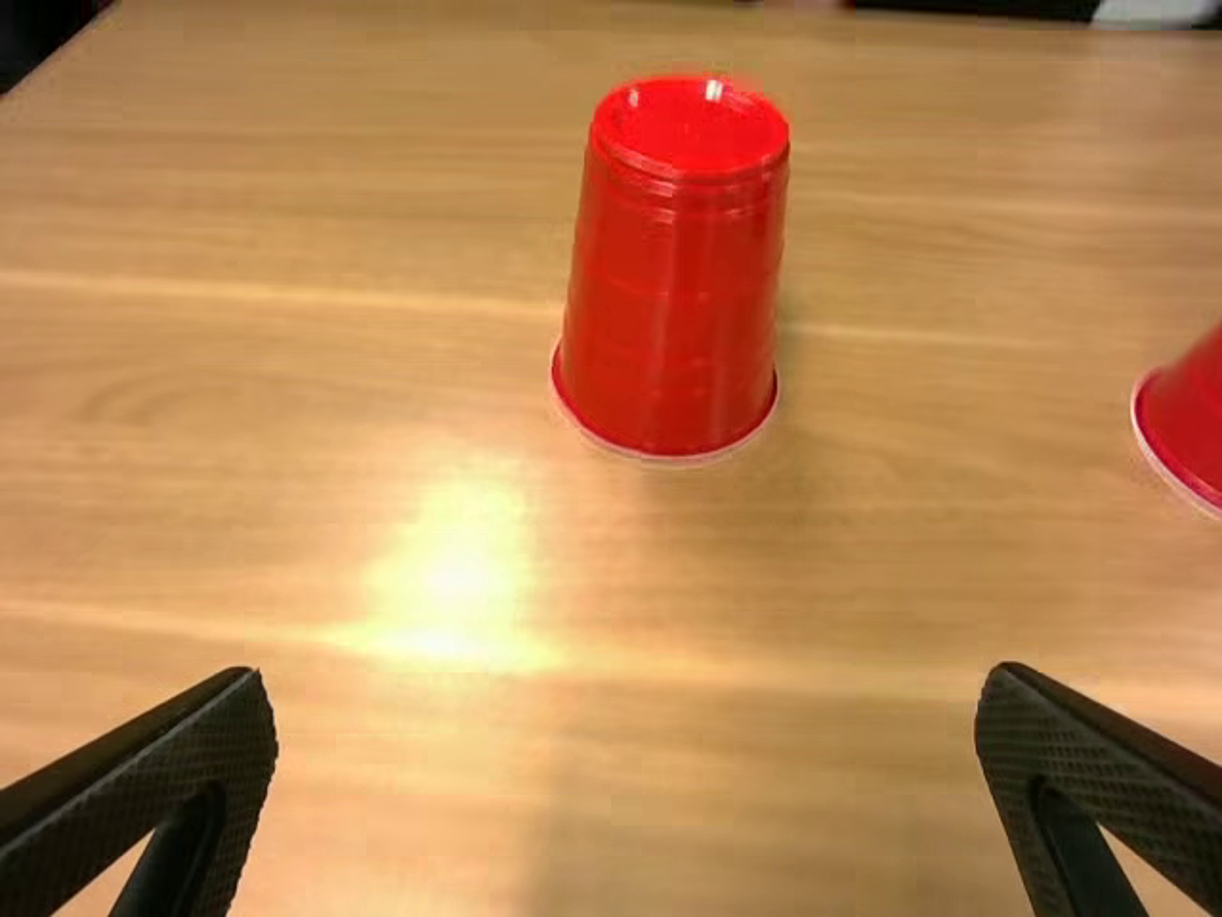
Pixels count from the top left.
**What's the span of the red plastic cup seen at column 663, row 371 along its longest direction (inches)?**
5.3

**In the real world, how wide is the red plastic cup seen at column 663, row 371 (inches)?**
2.8

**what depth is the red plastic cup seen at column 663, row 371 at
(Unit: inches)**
10.5

